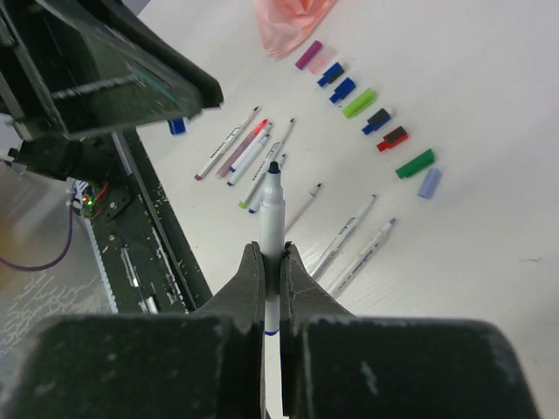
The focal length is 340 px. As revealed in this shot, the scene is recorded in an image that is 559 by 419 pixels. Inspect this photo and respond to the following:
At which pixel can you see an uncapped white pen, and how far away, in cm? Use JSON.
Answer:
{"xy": [272, 209], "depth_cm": 11.5}

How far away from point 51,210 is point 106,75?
597mm

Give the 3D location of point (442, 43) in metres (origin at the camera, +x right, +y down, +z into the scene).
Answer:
(0.181, -0.186, 0.376)

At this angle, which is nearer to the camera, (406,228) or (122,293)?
(406,228)

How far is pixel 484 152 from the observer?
333 millimetres

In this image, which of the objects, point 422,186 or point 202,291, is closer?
point 422,186

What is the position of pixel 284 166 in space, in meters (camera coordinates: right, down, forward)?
(0.006, -0.056, 0.436)

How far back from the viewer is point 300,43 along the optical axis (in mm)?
463

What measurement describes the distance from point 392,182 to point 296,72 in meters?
0.206

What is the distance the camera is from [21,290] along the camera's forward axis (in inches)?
25.14

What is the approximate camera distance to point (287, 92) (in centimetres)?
45.8

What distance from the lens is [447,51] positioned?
37.1 centimetres

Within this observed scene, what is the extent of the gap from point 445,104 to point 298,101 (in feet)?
0.584

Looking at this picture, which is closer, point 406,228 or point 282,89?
point 406,228

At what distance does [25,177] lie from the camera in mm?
725

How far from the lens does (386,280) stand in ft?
1.146

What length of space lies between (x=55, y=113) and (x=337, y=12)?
396 mm

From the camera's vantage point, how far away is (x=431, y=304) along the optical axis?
32.5 cm
